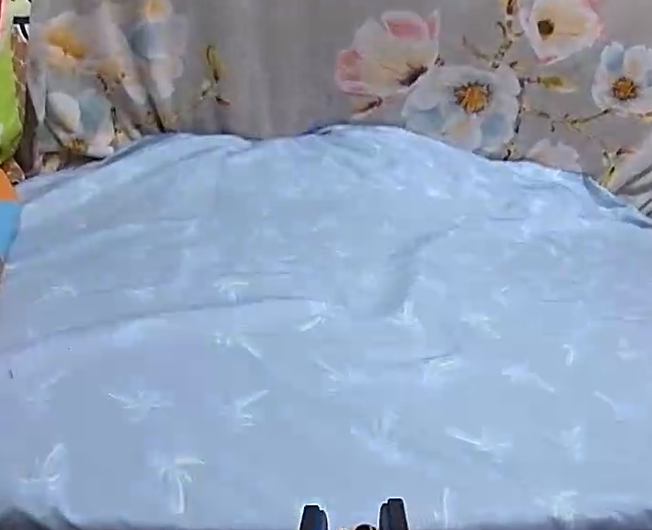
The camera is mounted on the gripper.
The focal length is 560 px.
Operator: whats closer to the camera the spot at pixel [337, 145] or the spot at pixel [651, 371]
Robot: The spot at pixel [651, 371].
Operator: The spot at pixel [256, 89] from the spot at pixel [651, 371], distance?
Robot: Around 31.0 in.
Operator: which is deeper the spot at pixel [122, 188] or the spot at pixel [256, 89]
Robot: The spot at pixel [256, 89].
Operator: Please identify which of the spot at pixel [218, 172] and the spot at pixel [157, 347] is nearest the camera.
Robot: The spot at pixel [157, 347].
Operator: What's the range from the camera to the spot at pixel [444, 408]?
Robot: Around 16.6 in.
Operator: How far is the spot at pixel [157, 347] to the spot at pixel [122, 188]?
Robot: Around 16.2 in.
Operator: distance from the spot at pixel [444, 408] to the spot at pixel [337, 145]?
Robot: Around 26.5 in.
